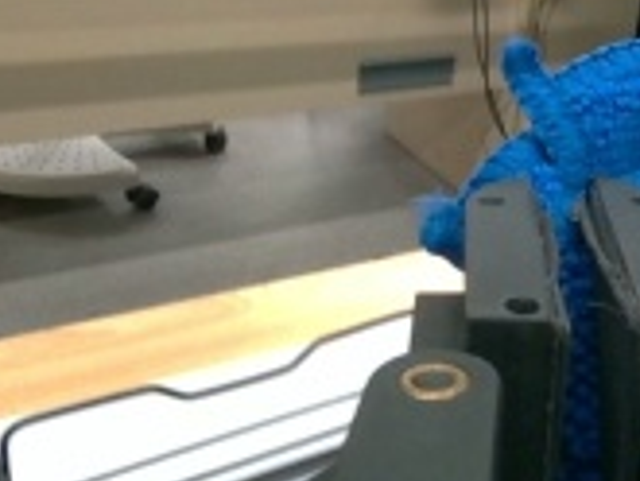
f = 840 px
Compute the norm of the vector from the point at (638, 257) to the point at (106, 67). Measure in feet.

4.7 ft

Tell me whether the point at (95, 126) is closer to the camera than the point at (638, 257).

no

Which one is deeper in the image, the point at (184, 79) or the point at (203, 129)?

the point at (203, 129)

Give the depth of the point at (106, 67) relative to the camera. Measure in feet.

4.7 ft

